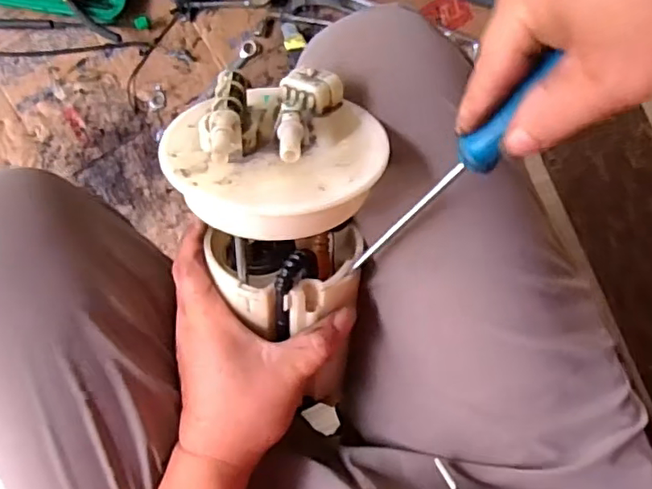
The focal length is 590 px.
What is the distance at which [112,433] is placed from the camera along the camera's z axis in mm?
331

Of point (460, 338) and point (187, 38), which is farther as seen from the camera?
point (187, 38)

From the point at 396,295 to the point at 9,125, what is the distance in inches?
25.02

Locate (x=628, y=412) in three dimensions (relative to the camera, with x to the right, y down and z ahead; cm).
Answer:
(18.8, 10.5, 37.7)

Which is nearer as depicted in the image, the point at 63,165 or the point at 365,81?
the point at 365,81

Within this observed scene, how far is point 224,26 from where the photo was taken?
2.523 ft

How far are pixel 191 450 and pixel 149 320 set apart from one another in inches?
3.15

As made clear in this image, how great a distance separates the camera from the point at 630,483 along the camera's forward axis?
0.36 metres

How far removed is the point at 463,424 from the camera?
36.8 centimetres

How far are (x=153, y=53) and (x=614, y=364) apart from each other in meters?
0.65

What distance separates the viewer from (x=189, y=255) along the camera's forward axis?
35.1 cm

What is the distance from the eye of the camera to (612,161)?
2.551 feet

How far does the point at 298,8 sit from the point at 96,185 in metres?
0.35

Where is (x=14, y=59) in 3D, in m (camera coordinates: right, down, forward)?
(-0.411, -0.245, 0.762)

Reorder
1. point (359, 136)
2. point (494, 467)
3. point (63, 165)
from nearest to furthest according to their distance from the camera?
1. point (359, 136)
2. point (494, 467)
3. point (63, 165)

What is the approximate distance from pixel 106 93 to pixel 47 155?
0.365 feet

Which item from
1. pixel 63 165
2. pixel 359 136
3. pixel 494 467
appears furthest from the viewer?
pixel 63 165

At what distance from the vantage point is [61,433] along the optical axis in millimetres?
322

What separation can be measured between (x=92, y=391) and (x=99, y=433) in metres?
0.02

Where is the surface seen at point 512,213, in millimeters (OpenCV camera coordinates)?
(108, -18, 346)

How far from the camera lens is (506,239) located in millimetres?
342

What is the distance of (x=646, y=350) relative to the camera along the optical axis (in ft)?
2.52

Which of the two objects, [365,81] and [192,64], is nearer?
[365,81]
